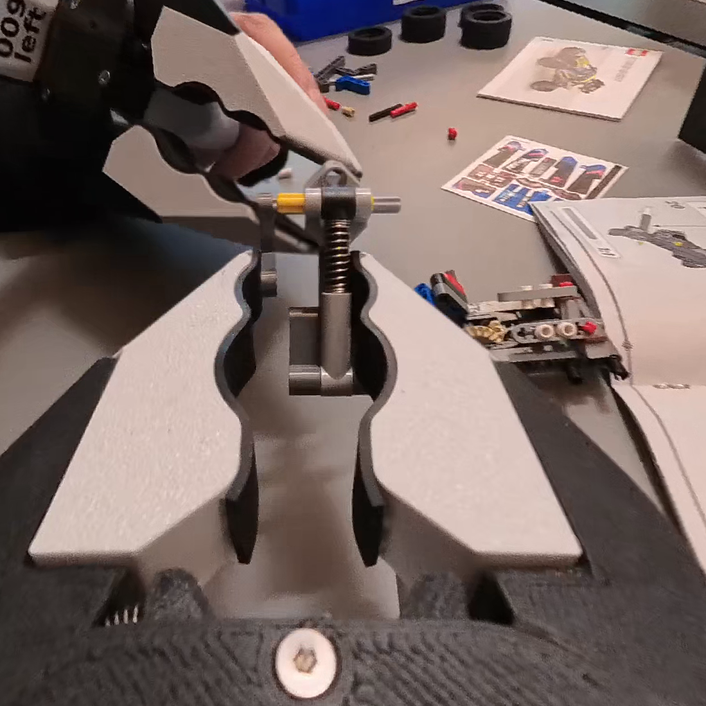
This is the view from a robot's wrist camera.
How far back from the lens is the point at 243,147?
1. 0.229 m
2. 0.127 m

1. 0.229 m

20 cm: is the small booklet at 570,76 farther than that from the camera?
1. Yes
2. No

1. Yes

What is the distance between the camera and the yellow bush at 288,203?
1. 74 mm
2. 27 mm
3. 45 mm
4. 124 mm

4. 124 mm

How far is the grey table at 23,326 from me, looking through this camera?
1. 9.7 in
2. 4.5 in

1. 9.7 in

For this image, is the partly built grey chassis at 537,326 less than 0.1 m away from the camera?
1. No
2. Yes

1. No

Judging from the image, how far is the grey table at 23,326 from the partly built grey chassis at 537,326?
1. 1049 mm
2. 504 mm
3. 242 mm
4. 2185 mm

3. 242 mm

